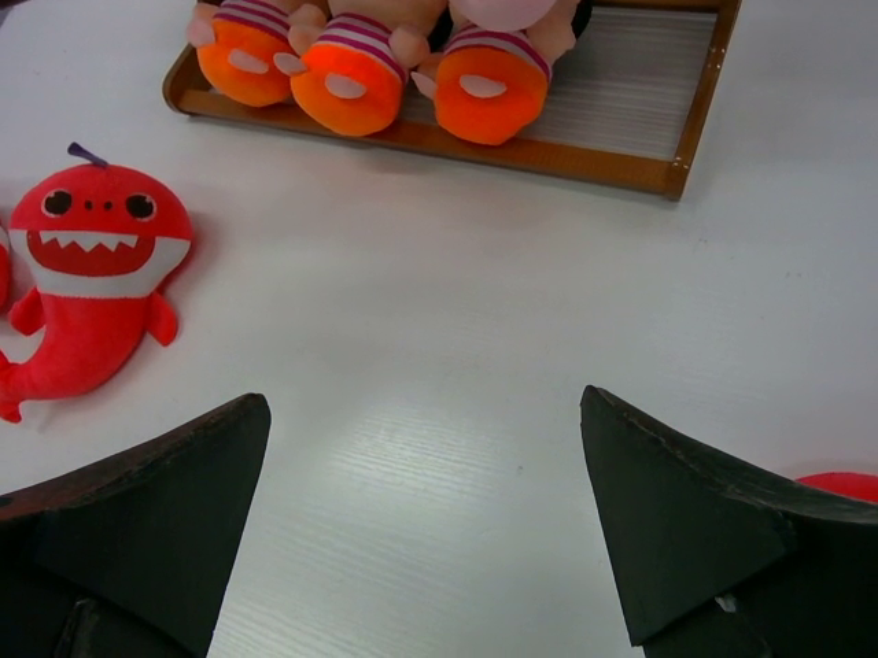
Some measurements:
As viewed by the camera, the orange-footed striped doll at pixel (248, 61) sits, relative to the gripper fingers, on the left.
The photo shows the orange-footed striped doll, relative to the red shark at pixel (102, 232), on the right.
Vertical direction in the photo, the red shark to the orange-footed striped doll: up.
